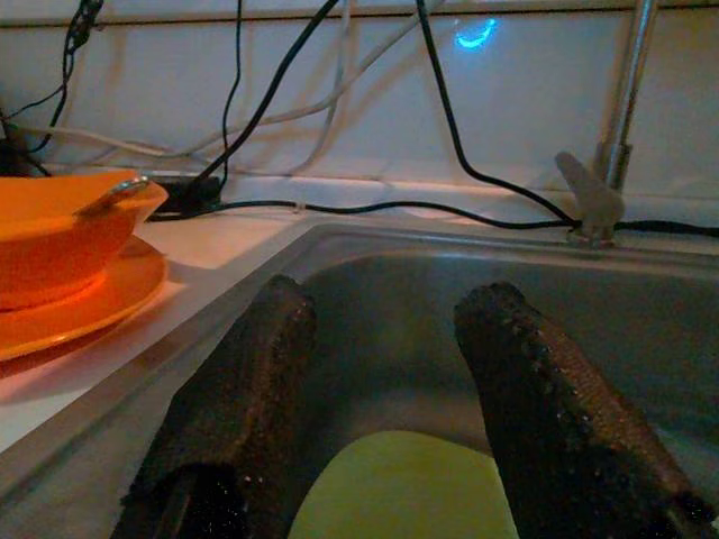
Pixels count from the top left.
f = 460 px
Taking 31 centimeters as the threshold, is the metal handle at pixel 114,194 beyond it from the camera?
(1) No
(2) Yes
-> (1)
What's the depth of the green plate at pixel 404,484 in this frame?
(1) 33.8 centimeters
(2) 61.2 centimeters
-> (1)
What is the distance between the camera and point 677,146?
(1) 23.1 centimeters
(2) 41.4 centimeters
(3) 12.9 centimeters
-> (2)
